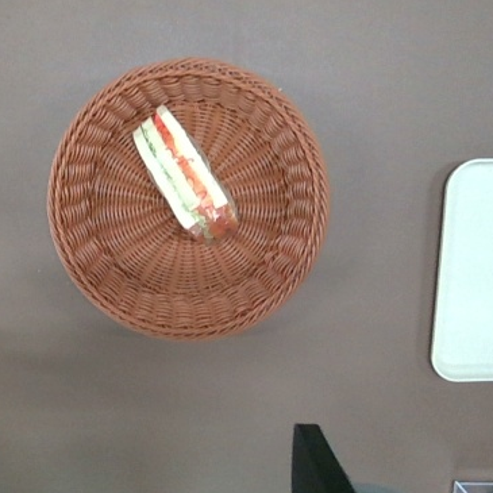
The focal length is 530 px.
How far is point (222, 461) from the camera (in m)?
0.667
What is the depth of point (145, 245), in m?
0.597
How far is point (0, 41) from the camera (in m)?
0.566
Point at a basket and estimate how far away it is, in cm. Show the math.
Position in the image: (101, 257)
Opposite edges: (47, 198), (328, 198)
Size in pixels = 328 - 47 = 281 px
Physical size ~ 29.1 cm
Distance from the camera = focal length * physical size / size in pixels = 530 * 29.1 / 281 = 54.9 cm
